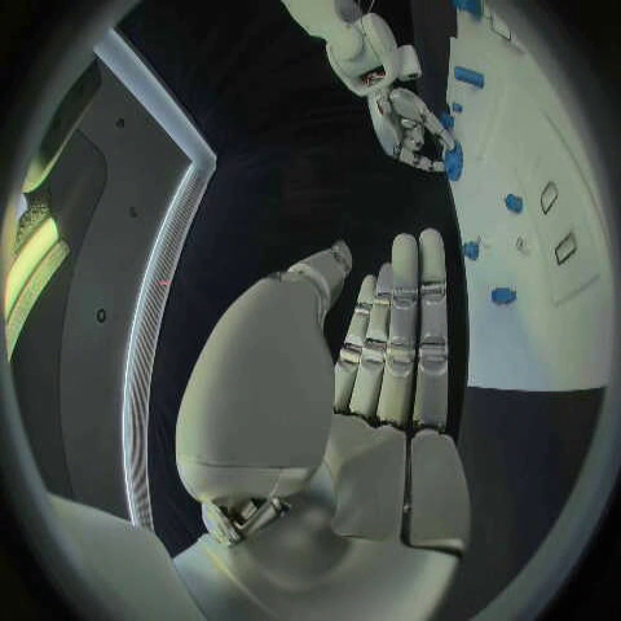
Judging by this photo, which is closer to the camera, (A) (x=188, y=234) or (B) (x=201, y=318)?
(B) (x=201, y=318)

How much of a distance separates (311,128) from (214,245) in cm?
82.6

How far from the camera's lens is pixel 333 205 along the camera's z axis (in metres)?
0.685

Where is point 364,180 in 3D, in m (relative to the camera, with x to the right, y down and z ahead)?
(0.215, -0.444, 0.655)

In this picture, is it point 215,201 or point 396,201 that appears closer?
point 396,201

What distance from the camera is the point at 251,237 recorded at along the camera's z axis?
812 mm

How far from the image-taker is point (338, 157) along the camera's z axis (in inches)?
29.01

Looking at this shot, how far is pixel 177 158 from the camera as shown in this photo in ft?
3.204

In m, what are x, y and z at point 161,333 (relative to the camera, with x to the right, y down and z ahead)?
(-1.090, 0.132, 0.970)

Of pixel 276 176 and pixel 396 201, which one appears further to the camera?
pixel 276 176

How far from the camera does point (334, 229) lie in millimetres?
657

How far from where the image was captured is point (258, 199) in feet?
2.841

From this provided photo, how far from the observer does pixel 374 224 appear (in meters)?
0.606

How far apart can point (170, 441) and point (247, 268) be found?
0.993m

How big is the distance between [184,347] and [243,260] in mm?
544

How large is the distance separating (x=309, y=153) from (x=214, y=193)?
2.574 ft

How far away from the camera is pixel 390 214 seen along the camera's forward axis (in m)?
0.606

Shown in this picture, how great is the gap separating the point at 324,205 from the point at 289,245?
20.5cm

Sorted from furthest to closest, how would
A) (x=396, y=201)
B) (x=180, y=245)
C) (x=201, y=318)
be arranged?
(x=180, y=245) > (x=201, y=318) > (x=396, y=201)

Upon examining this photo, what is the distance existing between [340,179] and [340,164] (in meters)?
0.083

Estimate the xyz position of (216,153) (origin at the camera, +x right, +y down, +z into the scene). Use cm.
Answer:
(-90.4, -117.1, 124.3)

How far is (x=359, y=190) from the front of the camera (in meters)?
0.654

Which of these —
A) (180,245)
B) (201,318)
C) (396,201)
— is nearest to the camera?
(396,201)
